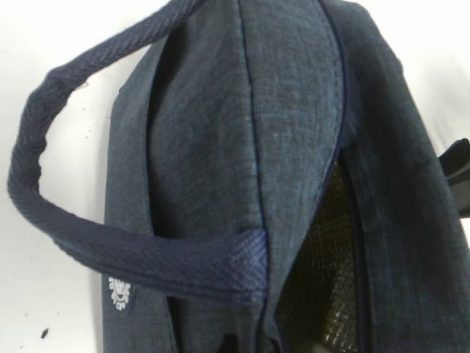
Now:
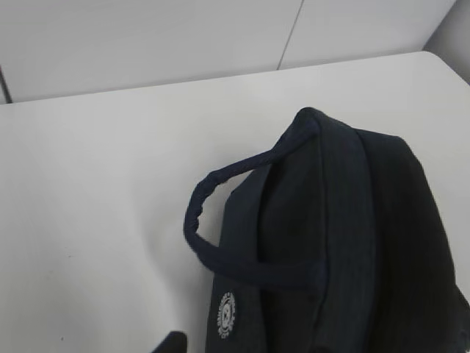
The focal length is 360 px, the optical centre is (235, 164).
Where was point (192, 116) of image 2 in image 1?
out of view
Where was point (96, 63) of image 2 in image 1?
out of view
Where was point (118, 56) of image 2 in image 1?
out of view
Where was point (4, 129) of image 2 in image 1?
out of view
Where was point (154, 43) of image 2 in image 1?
out of view
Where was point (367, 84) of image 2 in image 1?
out of view
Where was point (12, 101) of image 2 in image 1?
out of view
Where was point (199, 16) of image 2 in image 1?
out of view
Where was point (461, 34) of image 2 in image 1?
out of view
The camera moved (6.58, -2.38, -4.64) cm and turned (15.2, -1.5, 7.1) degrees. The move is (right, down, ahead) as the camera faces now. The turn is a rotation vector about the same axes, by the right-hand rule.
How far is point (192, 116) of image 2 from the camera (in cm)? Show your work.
In image 1: out of view, so can't triangulate
Depth by eye: about 54.8 cm
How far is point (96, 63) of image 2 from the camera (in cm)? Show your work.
In image 1: out of view, so can't triangulate
Depth by eye: about 46.8 cm
